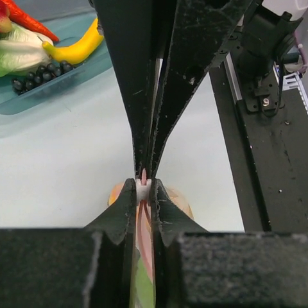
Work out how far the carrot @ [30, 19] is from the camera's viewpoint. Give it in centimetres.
About 53.6 cm.

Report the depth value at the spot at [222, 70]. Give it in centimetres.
About 53.0 cm.

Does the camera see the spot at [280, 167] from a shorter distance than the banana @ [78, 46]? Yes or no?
Yes.

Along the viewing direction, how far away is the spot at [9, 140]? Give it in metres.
About 0.512 m.

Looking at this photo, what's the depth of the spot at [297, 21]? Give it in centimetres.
About 36.6 cm.

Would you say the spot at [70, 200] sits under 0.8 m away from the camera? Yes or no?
Yes.

